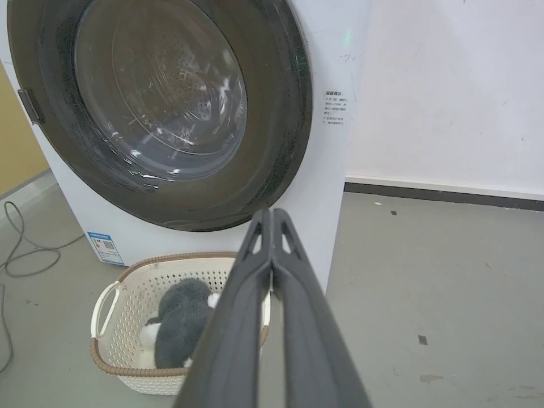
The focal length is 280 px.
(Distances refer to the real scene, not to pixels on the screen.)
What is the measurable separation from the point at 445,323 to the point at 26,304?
3.330 ft

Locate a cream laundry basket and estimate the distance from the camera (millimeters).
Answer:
(120,340), 511 millimeters

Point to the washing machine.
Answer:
[335, 68]

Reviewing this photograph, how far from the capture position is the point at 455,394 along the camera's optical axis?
1.658 feet

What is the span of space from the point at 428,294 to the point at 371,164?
45.0 centimetres

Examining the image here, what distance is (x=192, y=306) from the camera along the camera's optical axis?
542 mm

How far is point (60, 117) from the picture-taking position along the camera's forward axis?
46.5 cm

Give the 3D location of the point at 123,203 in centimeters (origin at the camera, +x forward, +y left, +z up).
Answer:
(53.8, 29.2, 0.2)

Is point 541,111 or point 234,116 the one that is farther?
point 541,111

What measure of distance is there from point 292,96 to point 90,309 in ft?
2.256

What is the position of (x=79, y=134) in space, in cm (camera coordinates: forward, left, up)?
(48.4, 34.6, 12.5)

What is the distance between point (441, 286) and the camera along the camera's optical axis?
70.3cm

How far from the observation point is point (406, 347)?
58.0cm

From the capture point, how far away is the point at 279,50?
1.058 feet

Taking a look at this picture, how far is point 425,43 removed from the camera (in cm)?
72.7

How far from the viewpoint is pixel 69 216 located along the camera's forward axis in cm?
96.8

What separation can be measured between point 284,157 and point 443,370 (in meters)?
0.525

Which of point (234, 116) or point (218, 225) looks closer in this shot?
point (234, 116)

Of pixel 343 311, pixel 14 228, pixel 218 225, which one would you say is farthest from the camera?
pixel 14 228
